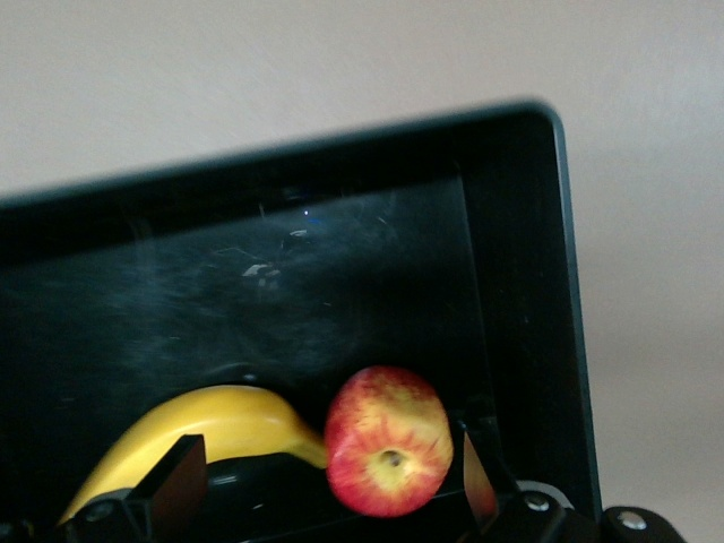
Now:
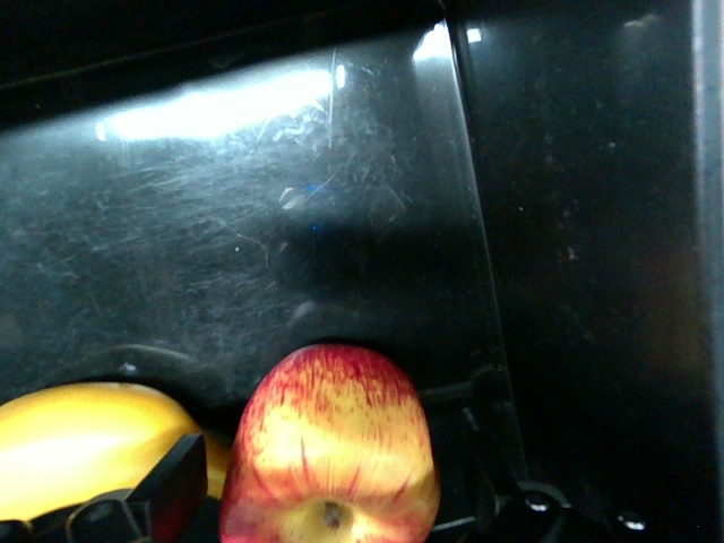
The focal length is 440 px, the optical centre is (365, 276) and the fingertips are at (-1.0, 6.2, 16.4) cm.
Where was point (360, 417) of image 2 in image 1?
[410, 405]
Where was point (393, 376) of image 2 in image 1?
[424, 385]
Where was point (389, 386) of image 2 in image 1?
[424, 390]
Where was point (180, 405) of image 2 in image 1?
[286, 400]
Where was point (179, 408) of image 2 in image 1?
[287, 402]
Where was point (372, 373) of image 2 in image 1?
[413, 383]
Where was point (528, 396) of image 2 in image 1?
[505, 410]
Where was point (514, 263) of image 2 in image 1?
[496, 321]
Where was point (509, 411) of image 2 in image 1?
[492, 422]
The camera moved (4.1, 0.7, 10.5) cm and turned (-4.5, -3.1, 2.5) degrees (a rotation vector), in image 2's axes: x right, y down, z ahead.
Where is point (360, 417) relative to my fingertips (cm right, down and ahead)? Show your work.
In image 1: (410, 405)
Lens distortion: small
Corrected for the turn = (410, 405) rotated by (4.5, 3.1, -2.5) degrees = (438, 366)
Parallax in x = 438 - 360 = 78 px
Pixels from centre = 438 - 365 = 73 px
Depth = (focal length * move right - pixels from centre * move ahead) / parallax = (440 * 4.1 - 73 * 10.5) / 78 = (1804 - 766.5) / 78 = 1037.5 / 78 = 13.3 cm
Right of the camera = (x - centre x) * depth / focal length = (360 - 365) * 13.3 / 440 = -0.2 cm
Down from the camera = (y - centre y) * depth / focal length = (417 - 276) * 13.3 / 440 = 4.3 cm
From the fingertips = (right, down, depth) - fingertips = (-0.2, 4.3, 13.3) - (-1.0, 6.2, 16.4) = (0.8, -1.9, -3.1) cm
Would closing now pinch that exact spot? no
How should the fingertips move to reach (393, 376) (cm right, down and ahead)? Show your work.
In image 1: (424, 385)
Lens distortion: small
Corrected for the turn = (424, 385) rotated by (4.5, 3.1, -2.5) degrees = (451, 347)
Parallax in x = 451 - 393 = 58 px
Pixels from centre = 451 - 365 = 86 px
Depth = (focal length * move right - pixels from centre * move ahead) / parallax = (440 * 4.1 - 86 * 10.5) / 58 = (1804 - 903) / 58 = 901 / 58 = 15.5 cm
Right of the camera = (x - centre x) * depth / focal length = (393 - 365) * 15.5 / 440 = 1.0 cm
Down from the camera = (y - centre y) * depth / focal length = (376 - 276) * 15.5 / 440 = 3.5 cm
From the fingertips = (right, down, depth) - fingertips = (1.0, 3.5, 15.5) - (-1.0, 6.2, 16.4) = (2.0, -2.7, -0.9) cm
Would closing now pinch that exact spot? no
